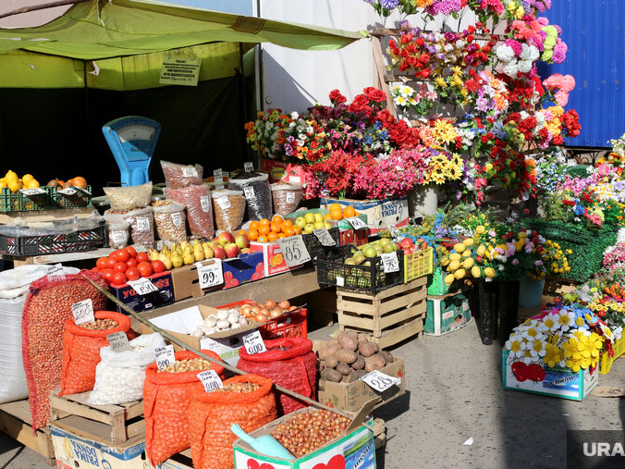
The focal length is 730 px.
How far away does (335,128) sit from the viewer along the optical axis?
25.5 feet

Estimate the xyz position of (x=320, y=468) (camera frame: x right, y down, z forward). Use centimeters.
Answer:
(4, 105, 327)

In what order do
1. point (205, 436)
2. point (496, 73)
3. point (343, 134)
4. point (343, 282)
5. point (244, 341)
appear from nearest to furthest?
point (205, 436), point (244, 341), point (343, 282), point (343, 134), point (496, 73)

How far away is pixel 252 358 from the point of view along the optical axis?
419 centimetres

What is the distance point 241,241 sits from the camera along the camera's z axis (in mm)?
6346

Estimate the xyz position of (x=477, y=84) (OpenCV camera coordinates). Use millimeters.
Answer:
(1988, -1804, 8736)

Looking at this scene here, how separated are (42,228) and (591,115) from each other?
1001 centimetres

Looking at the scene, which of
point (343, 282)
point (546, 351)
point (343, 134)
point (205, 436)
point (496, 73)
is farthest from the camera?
point (496, 73)

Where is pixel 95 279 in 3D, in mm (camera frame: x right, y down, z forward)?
(-1466, 306, 4945)

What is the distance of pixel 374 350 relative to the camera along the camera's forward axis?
5111 mm

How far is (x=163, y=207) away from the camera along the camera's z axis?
641 centimetres

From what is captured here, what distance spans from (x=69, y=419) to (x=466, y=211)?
447 centimetres

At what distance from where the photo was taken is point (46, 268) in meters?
4.97

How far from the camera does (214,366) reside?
13.0ft

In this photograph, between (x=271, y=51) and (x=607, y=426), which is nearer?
(x=607, y=426)

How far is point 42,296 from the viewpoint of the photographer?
461cm

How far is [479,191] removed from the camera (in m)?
8.46

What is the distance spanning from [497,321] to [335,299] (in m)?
1.61

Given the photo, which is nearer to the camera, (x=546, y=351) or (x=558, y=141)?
(x=546, y=351)

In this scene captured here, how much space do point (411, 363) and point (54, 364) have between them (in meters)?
3.00

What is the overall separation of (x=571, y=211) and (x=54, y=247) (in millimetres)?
4789

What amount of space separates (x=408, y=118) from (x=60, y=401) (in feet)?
19.5

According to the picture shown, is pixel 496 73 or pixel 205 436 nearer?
pixel 205 436
